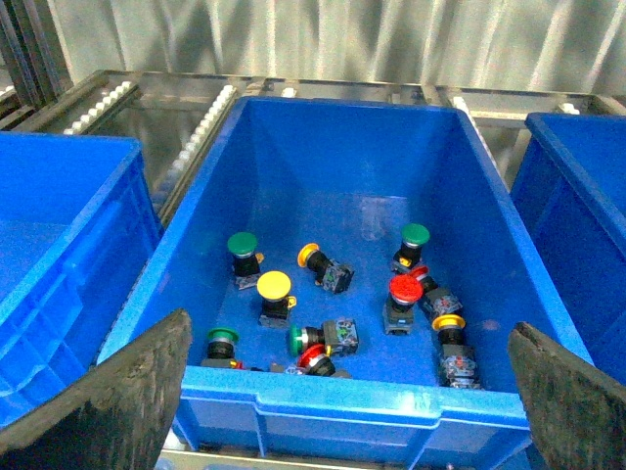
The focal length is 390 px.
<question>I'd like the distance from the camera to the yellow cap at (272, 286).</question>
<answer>I'd say 44.8 centimetres.</answer>
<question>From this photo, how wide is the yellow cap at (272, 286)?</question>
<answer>It's about 3.9 centimetres across.</answer>
